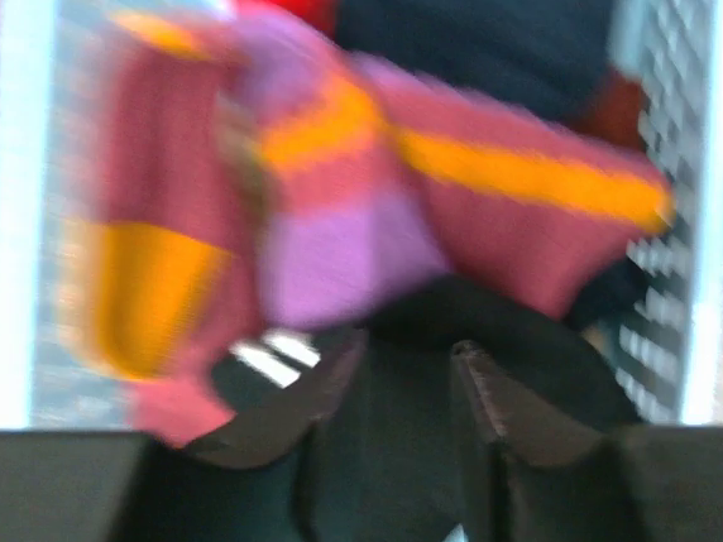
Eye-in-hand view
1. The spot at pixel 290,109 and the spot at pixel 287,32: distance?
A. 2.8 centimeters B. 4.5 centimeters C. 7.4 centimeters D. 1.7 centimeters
D
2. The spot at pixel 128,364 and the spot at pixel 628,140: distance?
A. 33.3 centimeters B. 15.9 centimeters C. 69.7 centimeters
B
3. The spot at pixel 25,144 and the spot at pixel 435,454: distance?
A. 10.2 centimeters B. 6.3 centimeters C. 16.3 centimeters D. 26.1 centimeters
C
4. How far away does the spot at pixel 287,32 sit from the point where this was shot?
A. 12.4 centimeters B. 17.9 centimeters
A
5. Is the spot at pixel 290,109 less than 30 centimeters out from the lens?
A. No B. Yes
B
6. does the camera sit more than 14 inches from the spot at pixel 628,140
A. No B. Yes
A
